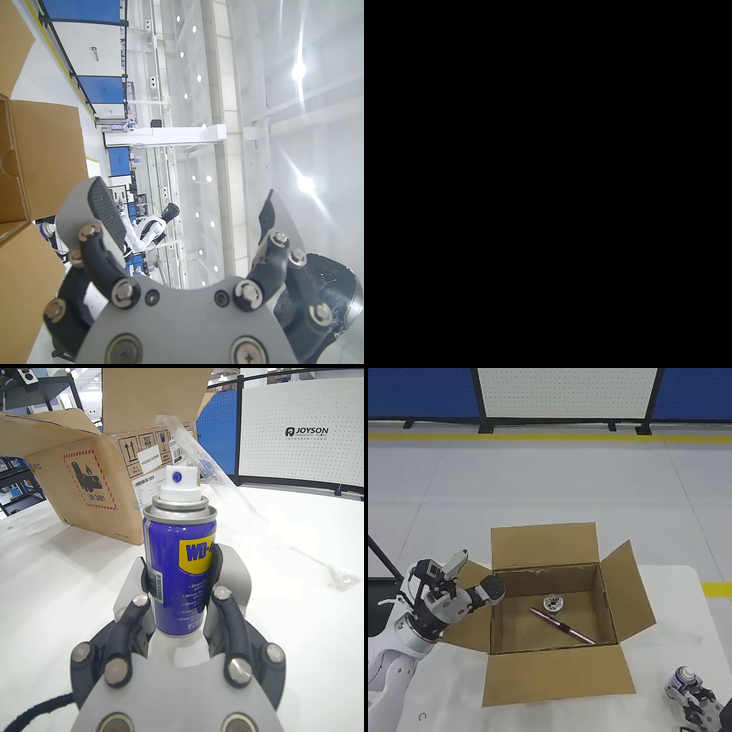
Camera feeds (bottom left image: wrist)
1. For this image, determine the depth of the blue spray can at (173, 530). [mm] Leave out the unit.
84
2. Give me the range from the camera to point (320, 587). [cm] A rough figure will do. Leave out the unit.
17
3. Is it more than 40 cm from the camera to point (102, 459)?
Nope.
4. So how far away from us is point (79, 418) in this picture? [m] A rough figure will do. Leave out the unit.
0.45
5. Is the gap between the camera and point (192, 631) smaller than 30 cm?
Yep.
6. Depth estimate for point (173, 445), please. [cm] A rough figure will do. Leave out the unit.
30
